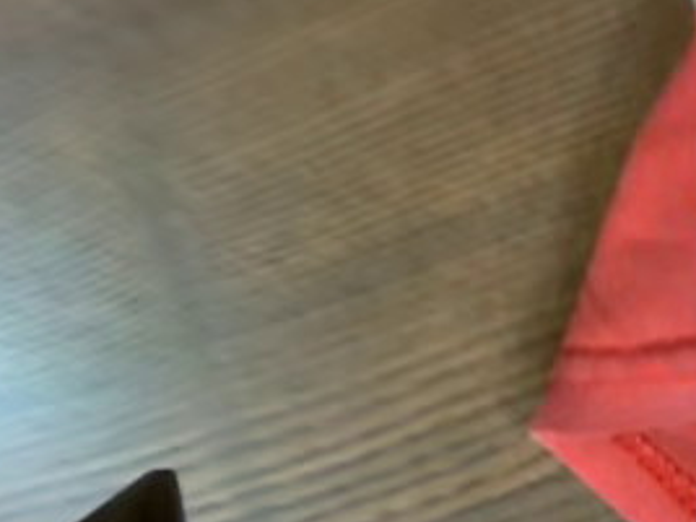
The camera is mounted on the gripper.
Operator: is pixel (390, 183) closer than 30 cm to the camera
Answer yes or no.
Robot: yes
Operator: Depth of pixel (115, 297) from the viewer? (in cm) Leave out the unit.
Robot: 16.9
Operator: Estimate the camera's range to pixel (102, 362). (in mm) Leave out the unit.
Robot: 171
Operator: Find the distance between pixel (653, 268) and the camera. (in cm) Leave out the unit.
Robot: 14.3
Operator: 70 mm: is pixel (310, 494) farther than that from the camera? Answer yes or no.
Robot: yes
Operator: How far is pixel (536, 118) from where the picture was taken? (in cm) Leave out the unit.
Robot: 15.0
